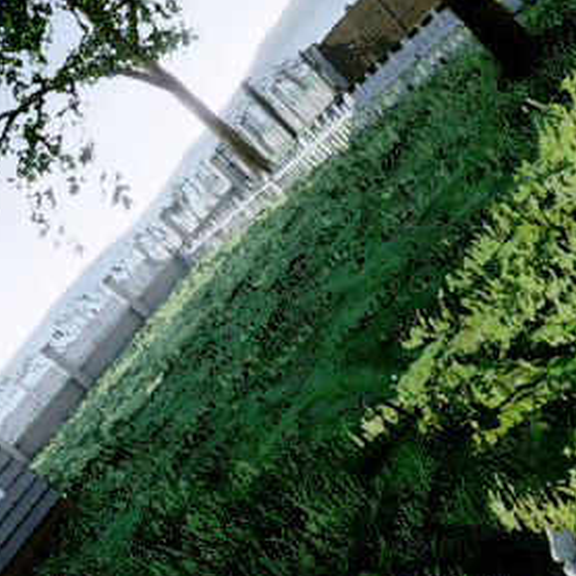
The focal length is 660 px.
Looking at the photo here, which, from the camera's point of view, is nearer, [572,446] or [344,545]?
[572,446]

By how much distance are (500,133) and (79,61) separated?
39.7ft

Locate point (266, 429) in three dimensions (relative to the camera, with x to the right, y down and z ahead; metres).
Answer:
(-0.23, 1.44, 6.50)

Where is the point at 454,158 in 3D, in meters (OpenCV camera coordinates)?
(1.98, -1.51, 8.68)

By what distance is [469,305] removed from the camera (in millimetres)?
5078

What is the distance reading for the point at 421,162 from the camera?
9.65 m

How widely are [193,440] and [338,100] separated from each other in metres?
24.2

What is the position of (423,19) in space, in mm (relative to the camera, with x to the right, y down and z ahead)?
(4702, -9463, 26203)

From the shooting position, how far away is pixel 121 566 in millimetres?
6828

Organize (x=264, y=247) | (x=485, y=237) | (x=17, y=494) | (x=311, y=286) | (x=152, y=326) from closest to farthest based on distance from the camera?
(x=485, y=237) < (x=311, y=286) < (x=17, y=494) < (x=264, y=247) < (x=152, y=326)

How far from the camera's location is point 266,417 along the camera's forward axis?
676 cm

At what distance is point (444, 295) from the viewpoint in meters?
5.81

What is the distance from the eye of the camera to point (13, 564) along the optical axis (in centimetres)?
941

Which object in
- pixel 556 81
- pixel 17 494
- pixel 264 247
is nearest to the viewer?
pixel 556 81

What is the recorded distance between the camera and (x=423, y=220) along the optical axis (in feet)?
25.1

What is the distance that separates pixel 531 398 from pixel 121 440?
899cm

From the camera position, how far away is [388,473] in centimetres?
432

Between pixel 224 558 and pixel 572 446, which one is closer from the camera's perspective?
pixel 572 446

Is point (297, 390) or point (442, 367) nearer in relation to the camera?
point (442, 367)

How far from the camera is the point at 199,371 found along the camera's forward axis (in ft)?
35.4

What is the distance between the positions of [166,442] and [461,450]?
19.0ft

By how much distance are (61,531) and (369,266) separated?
21.1 ft

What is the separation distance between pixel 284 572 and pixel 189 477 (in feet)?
10.7
